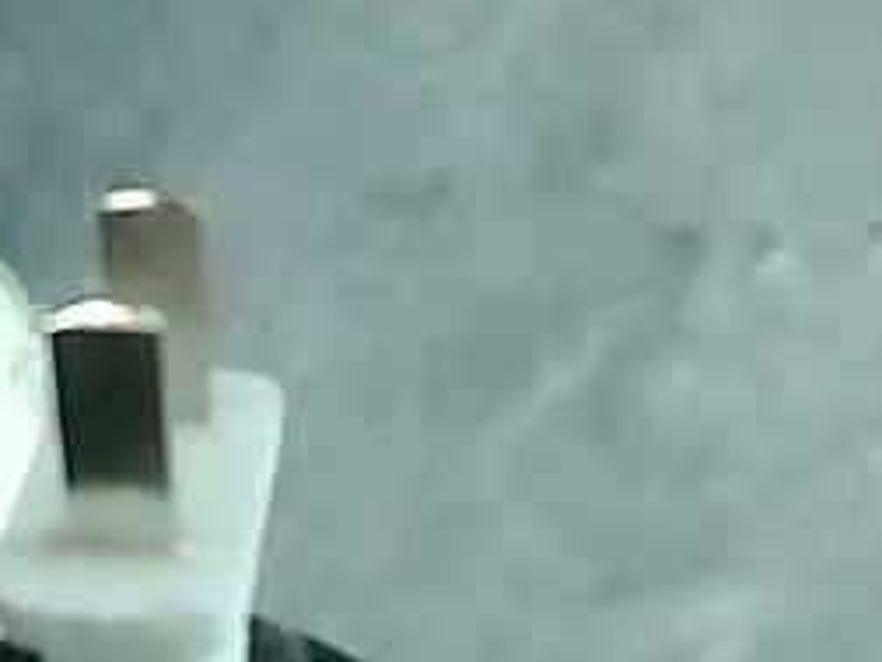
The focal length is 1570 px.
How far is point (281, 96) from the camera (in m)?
0.228
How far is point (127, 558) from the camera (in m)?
0.101
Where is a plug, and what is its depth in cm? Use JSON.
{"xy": [138, 523], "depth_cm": 10.1}
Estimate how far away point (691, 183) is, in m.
0.243
